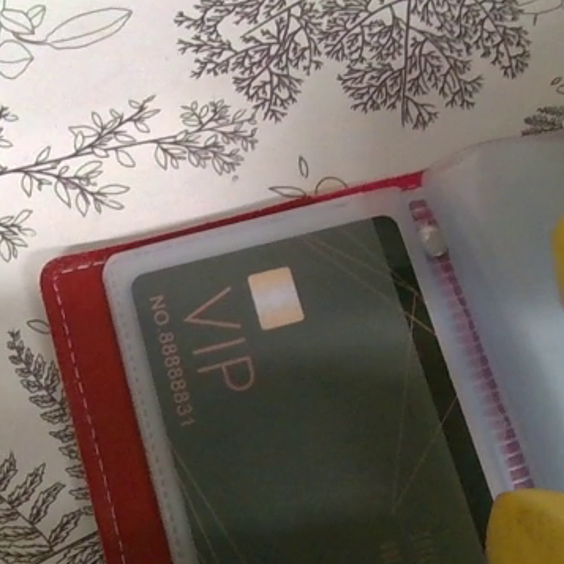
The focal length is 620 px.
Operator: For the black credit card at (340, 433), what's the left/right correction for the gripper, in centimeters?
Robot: Right 2.0 cm.
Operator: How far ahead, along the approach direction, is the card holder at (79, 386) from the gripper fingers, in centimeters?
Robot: ~2.8 cm.
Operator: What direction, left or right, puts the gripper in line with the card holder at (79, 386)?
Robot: Left.
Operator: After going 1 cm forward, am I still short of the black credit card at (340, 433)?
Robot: Yes.
